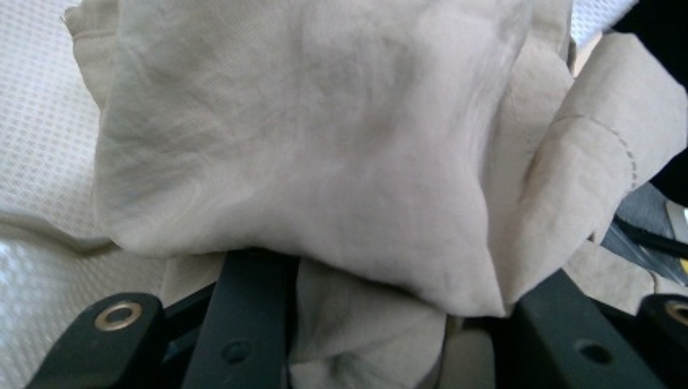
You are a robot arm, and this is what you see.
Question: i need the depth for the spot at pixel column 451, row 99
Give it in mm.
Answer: 66 millimeters

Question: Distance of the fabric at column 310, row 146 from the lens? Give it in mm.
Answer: 70 millimeters

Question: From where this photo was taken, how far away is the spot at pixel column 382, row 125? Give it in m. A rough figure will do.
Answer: 0.07 meters

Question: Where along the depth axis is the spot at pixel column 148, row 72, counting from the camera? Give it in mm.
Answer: 72 millimeters

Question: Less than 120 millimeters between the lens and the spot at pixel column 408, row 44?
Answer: Yes

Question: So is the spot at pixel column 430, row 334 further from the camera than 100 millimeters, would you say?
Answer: No

